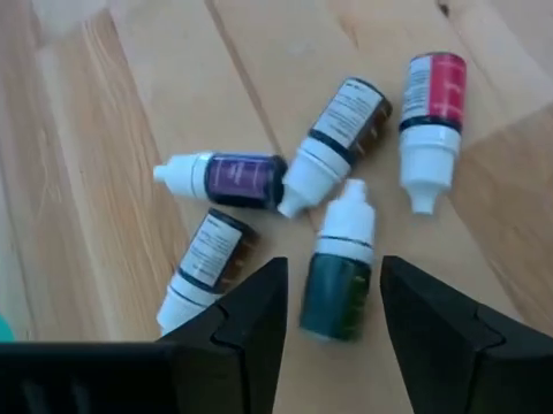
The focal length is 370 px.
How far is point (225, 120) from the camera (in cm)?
14.6
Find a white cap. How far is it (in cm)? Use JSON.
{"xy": [430, 142], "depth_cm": 10.6}
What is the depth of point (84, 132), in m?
0.165
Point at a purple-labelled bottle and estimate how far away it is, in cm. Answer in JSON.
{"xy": [229, 178], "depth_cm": 12.1}
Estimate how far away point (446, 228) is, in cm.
11.6
